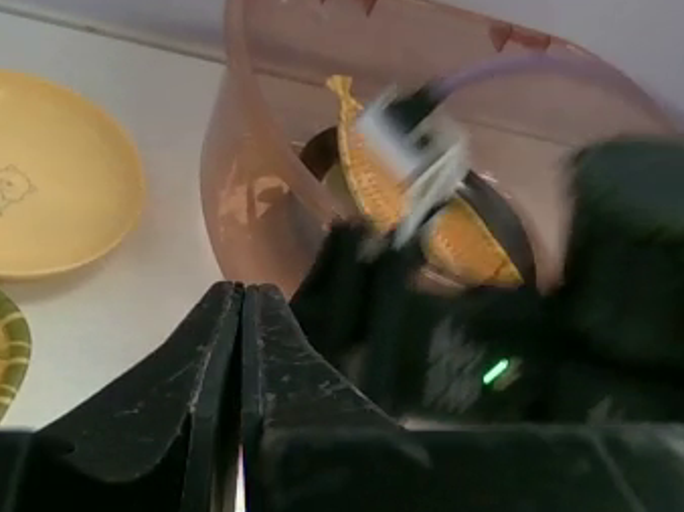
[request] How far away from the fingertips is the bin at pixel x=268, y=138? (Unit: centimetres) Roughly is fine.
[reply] 33 centimetres away.
